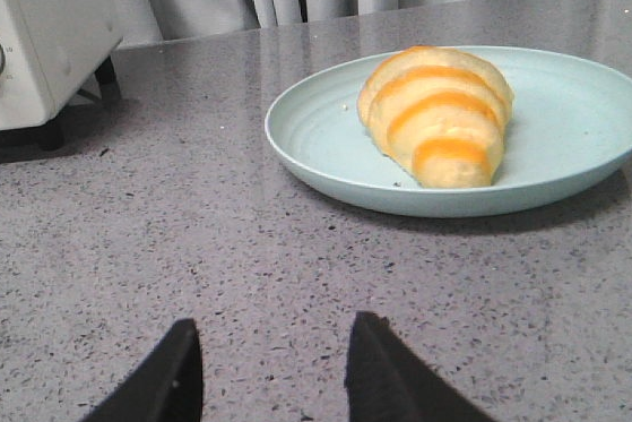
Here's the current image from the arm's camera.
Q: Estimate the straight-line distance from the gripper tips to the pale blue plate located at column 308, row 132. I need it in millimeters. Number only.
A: 243
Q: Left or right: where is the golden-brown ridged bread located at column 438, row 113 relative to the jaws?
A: right
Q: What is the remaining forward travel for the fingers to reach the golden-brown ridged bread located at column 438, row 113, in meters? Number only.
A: 0.171
